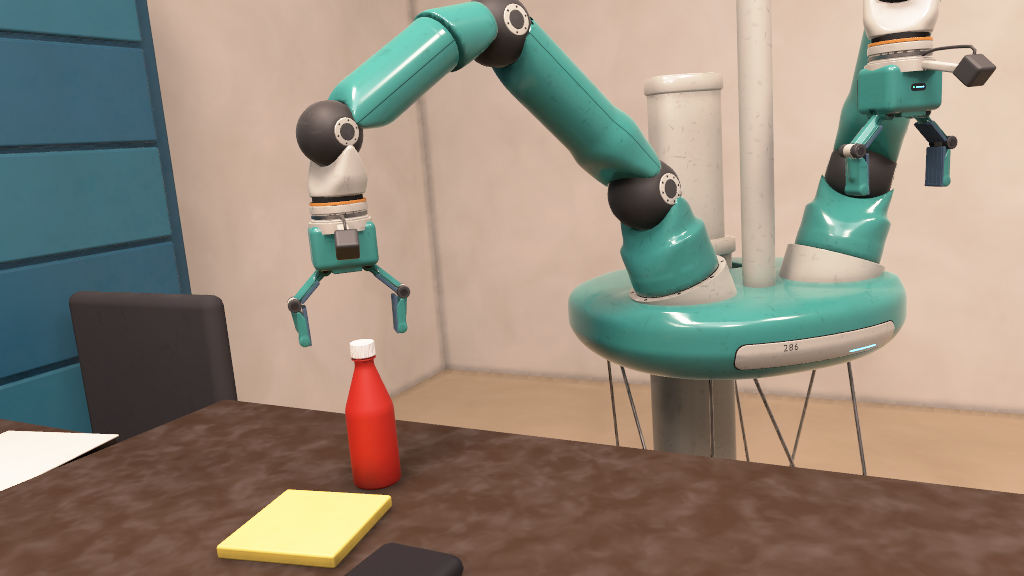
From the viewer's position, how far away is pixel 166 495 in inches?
36.60

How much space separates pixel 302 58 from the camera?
10.321 ft

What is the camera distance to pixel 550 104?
3.415 feet

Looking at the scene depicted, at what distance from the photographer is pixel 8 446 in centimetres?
119.6

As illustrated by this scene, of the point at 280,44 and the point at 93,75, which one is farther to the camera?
the point at 280,44

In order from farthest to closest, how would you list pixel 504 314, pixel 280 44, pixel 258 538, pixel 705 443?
pixel 504 314 → pixel 280 44 → pixel 705 443 → pixel 258 538

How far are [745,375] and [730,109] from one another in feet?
7.56

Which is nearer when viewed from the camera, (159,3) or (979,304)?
(159,3)

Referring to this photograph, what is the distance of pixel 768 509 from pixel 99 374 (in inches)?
56.22

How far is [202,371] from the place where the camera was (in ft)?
4.93

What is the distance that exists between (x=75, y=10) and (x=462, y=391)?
239.3 cm

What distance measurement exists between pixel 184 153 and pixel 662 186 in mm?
2046

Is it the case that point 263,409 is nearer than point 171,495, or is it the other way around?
point 171,495

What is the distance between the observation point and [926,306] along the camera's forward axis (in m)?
3.01

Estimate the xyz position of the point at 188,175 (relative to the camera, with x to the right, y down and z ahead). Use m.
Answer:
(-1.104, -0.384, 2.671)

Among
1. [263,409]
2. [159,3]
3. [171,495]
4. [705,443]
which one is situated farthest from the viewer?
[159,3]

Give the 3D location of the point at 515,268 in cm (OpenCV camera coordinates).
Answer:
(1.7, -9.5, 381.2)

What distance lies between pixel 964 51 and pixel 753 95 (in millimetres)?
2103

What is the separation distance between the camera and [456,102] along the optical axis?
3783 mm

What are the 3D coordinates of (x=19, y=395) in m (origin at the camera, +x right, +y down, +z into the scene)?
(-1.031, 0.225, 1.639)

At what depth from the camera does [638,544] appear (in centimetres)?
73.6

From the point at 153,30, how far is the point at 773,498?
2484 millimetres

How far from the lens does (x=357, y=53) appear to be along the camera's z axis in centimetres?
344.7
